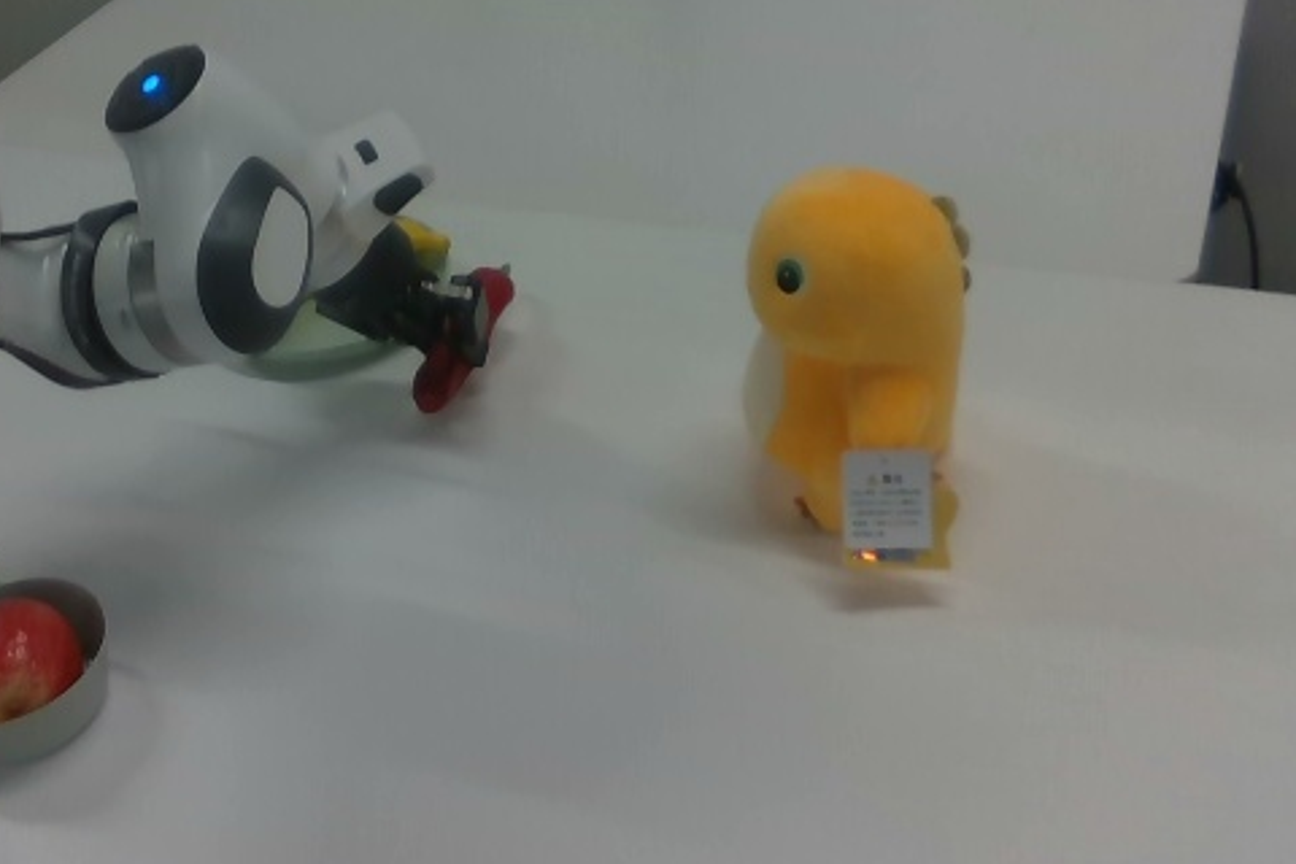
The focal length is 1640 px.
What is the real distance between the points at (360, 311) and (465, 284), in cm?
7.4
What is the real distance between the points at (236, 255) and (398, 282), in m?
0.192
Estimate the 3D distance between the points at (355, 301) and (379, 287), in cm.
1.8
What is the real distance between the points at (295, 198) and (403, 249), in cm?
14.5
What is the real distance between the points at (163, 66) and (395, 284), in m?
0.224
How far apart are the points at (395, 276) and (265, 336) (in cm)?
16.3
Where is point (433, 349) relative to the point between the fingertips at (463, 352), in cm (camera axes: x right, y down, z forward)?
-2.2, -0.2, -0.5
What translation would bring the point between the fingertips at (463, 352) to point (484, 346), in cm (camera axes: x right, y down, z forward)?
1.5, -0.5, -2.2
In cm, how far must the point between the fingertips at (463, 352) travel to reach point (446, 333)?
6.4
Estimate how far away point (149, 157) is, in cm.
91.5
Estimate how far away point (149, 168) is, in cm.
91.5
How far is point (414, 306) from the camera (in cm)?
110.6
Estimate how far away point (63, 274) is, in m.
0.942
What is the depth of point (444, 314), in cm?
113.5
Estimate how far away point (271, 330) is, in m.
0.927
